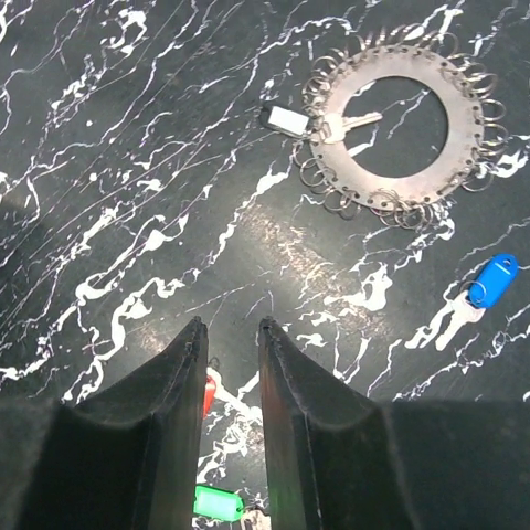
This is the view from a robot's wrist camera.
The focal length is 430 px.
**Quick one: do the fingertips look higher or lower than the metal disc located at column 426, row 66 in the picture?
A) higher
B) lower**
B

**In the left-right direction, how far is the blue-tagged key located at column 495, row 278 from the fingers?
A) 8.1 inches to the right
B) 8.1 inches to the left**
A

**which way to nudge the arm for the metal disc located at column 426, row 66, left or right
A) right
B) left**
A

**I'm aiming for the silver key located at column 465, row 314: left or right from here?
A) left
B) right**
B

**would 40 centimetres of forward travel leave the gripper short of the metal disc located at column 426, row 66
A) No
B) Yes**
A

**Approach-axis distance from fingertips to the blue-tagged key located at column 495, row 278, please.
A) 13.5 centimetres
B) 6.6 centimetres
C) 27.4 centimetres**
A

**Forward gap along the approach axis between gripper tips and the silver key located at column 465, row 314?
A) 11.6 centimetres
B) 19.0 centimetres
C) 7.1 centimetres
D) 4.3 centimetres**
A

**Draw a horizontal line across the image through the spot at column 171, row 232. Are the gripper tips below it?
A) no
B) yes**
B

